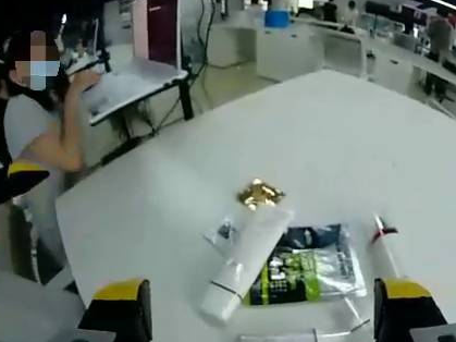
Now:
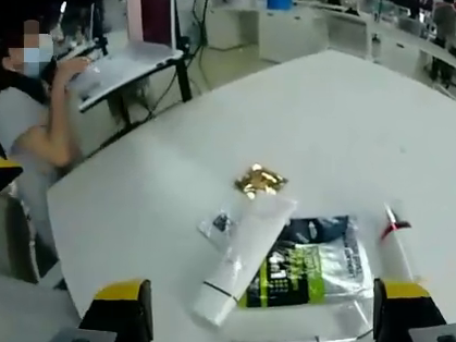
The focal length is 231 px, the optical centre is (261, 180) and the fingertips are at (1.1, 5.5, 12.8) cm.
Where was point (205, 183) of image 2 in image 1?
[208, 195]
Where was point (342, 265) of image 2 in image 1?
[335, 267]
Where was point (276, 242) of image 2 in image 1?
[276, 247]
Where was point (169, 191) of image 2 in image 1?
[175, 202]
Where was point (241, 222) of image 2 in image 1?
[243, 231]
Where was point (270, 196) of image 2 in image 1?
[269, 207]
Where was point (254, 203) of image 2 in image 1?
[255, 213]
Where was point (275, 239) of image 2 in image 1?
[275, 245]
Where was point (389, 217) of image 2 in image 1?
[377, 224]
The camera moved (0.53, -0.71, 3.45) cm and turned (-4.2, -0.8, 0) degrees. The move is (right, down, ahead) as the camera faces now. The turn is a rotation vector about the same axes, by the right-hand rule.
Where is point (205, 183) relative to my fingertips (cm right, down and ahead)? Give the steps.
Match in image 1: (208, 195)
Lens distortion: small
Without the rotation = (208, 195) rotated by (4.2, 0.8, 0) degrees = (211, 178)
Shift in x = 211 - 205 = 6 px, too small to triangulate
Depth by eye: about 35.4 cm
Right of the camera: about -8.8 cm
Down from the camera: about 0.5 cm
Offset = (right, down, depth) - fingertips = (-8.8, 0.5, 35.4) - (1.1, 5.5, 12.8) = (-9.9, -5.0, 22.6) cm
Would the fingertips close on that exact spot? no
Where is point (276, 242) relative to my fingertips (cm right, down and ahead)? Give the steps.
Match in image 1: (276, 247)
Lens distortion: too large to triangulate
Depth by eye: about 28.1 cm
Right of the camera: about 1.9 cm
Down from the camera: about 7.7 cm
Offset = (right, down, depth) - fingertips = (1.9, 7.7, 28.1) - (1.1, 5.5, 12.8) = (0.8, 2.2, 15.3) cm
Would the fingertips close on that exact spot? no
